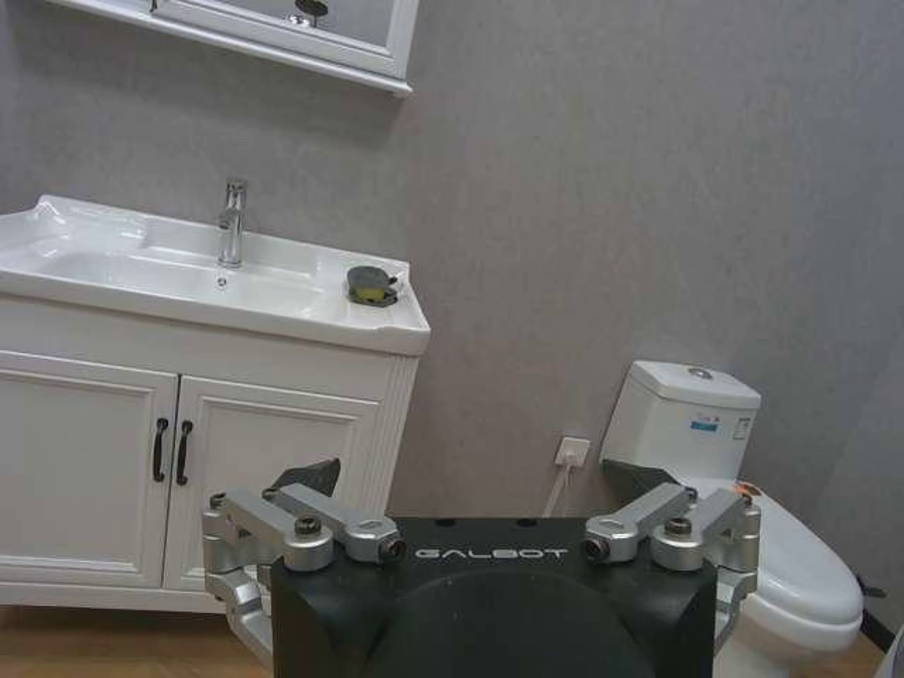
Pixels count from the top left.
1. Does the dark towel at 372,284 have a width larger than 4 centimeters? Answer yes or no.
yes
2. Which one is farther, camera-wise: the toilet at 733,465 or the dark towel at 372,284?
the toilet
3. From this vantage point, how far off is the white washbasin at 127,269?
around 112.6 centimeters
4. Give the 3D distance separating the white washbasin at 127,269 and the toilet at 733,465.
around 155.9 centimeters
